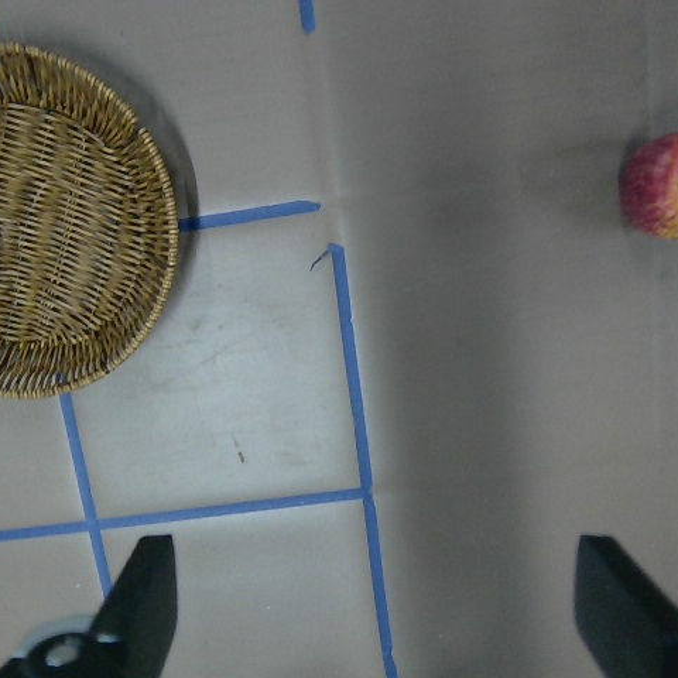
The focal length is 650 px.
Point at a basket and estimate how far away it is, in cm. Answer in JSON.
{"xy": [0, 137], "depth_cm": 49.0}
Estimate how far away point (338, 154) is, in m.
0.490
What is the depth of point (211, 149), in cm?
49.3
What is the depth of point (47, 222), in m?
0.503
